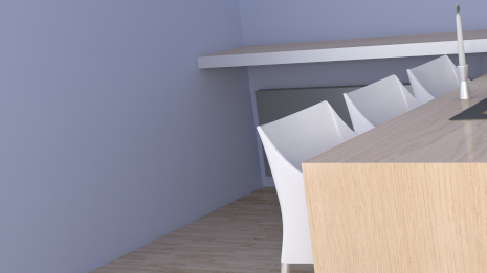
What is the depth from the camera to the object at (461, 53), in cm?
333.8
